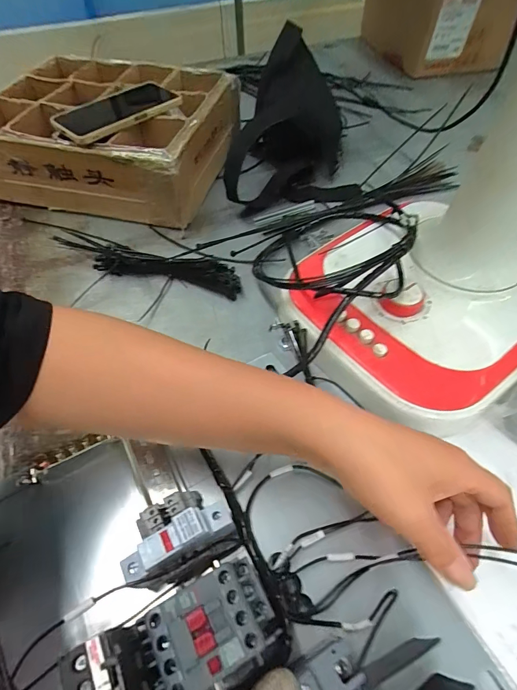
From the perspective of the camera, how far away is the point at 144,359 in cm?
23.6

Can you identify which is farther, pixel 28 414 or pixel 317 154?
pixel 317 154

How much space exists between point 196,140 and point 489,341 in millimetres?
440

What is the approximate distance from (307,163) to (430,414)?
1.422ft

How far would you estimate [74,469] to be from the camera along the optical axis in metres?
0.34

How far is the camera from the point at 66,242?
497 mm

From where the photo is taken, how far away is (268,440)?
230 millimetres

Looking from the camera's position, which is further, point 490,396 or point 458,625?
point 490,396

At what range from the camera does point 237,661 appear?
19.1 centimetres

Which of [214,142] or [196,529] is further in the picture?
[214,142]

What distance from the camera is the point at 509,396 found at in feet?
1.13

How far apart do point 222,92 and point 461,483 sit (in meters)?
0.62

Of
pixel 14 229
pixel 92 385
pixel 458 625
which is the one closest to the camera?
pixel 92 385

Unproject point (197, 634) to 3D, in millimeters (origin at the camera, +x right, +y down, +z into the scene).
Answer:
(-32, 151, 194)

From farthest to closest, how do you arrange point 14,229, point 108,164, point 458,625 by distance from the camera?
point 14,229, point 108,164, point 458,625

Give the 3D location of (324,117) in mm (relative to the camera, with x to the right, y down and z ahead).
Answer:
(118, -407, 663)

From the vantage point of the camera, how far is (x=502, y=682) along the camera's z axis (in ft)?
0.79

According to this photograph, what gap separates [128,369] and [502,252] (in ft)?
1.32

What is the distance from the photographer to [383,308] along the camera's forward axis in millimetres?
380

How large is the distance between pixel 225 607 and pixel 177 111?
0.58 m

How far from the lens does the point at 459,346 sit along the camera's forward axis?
14.00 inches

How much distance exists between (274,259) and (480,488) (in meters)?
0.35

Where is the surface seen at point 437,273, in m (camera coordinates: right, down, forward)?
(0.194, -0.078, 0.403)
